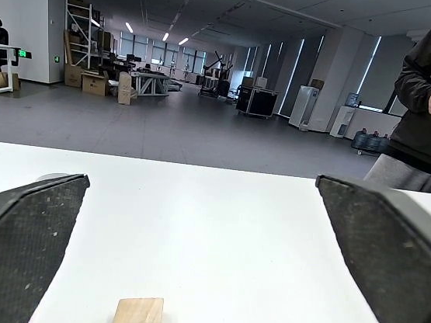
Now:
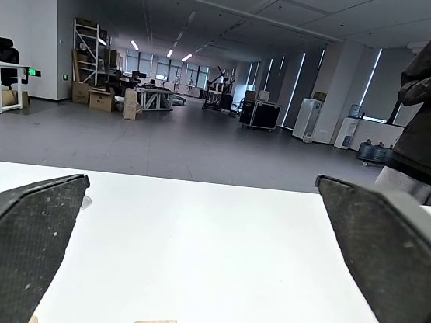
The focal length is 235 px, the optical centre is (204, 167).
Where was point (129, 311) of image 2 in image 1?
[118, 290]
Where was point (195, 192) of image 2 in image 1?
[189, 175]
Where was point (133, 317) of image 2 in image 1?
[119, 296]
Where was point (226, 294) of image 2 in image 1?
[218, 274]
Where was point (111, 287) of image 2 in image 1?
[100, 266]
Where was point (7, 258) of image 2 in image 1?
on the gripper
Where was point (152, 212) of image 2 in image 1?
[144, 193]
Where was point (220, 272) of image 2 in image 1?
[212, 252]
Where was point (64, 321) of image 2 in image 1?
[51, 300]
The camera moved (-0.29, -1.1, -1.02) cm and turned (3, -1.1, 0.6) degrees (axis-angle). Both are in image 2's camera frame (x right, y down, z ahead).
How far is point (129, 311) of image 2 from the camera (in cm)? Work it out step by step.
In image 1: (118, 290)
Lens distortion: small
Without the rotation = (118, 290) rotated by (-3, 1.1, -0.6) degrees = (122, 306)
Parallax in x = 122 - 129 = -7 px, too small to triangulate
Depth by eye: about 23.2 cm
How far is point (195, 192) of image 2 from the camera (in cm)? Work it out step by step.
In image 1: (189, 175)
Lens distortion: small
Without the rotation = (189, 175) rotated by (-3, 1.1, -0.6) degrees = (194, 187)
Parallax in y = 187 - 192 = -5 px, too small to triangulate
Depth by eye: about 47.5 cm
